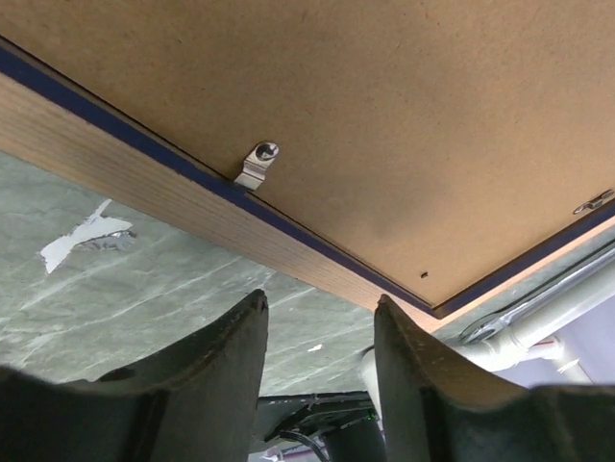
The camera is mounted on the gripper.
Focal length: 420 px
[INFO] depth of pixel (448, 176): 15.4 cm.
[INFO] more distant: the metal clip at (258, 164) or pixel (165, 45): The metal clip at (258, 164).
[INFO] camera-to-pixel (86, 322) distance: 16.7 cm.
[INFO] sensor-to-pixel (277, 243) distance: 14.3 cm.
